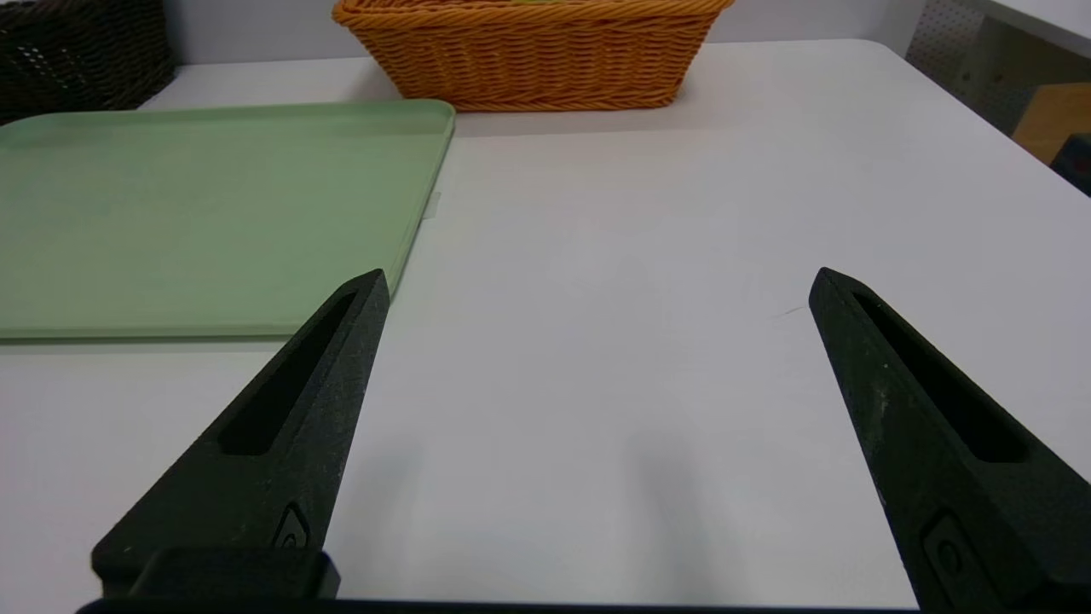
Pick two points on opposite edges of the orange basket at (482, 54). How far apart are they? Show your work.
Actual size ≈ 24.2 cm
Edge pixels: (372, 55), (694, 55)
Apparent size = 694 - 372 = 322 px
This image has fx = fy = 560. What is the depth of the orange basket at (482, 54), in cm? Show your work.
Depth = focal length · actual size / apparent size = 560 · 24.2 / 322 = 42.1 cm
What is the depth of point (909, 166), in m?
0.361
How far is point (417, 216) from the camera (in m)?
0.337
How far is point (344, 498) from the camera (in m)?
0.205
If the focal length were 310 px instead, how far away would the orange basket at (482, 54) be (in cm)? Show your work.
Depth = focal length · actual size / apparent size = 310 · 24.2 / 322 = 23.3 cm
